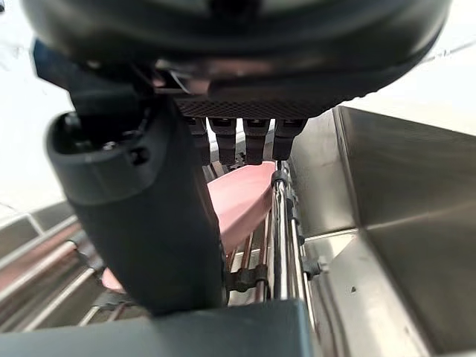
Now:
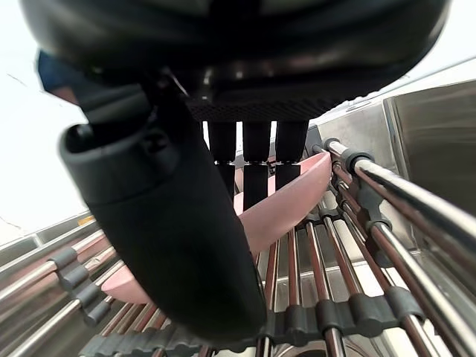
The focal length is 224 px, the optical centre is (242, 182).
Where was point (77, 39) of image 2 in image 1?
on the gripper
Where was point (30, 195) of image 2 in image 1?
[20, 177]
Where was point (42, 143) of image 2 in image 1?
[29, 127]
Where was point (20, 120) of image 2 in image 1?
[5, 104]
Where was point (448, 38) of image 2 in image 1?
hidden
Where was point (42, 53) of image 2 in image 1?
on the gripper
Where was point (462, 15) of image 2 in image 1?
hidden
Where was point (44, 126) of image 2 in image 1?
[30, 111]
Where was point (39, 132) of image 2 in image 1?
[26, 116]
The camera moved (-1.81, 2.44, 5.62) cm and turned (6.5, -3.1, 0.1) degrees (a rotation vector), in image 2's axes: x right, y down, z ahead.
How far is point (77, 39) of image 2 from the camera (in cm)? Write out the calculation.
Match in image 1: it moves with the camera, so can't triangulate
Depth ≈ 3.9 cm
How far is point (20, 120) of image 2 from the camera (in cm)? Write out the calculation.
Match in image 1: (5, 104)
Lens distortion: too large to triangulate
Depth ≈ 55.4 cm
